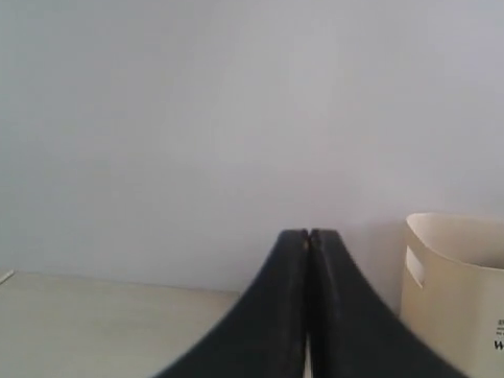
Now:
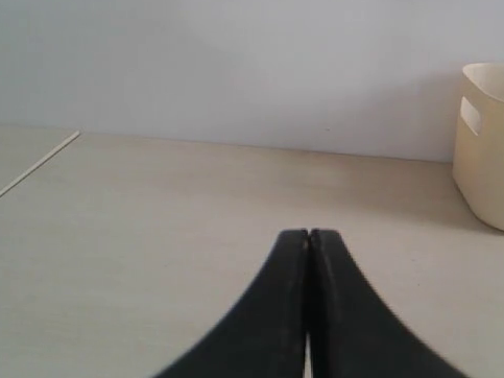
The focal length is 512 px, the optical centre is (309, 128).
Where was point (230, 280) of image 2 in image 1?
out of view
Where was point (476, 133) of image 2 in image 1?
[420, 285]
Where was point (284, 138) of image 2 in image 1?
[231, 282]
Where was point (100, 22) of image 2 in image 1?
[54, 160]
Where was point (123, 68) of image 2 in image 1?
[70, 206]
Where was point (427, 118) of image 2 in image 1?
[374, 264]
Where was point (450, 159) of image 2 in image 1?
[397, 307]
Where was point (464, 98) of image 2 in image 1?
[409, 248]
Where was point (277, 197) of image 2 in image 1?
hidden
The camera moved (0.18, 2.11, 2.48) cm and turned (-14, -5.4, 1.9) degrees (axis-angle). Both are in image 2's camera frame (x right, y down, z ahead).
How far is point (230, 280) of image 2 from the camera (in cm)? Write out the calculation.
Match in image 1: out of view, so can't triangulate
Estimated depth ≈ 46.4 cm
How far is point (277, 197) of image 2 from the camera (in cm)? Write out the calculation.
Match in image 1: hidden, so can't triangulate
Estimated depth ≈ 60.0 cm
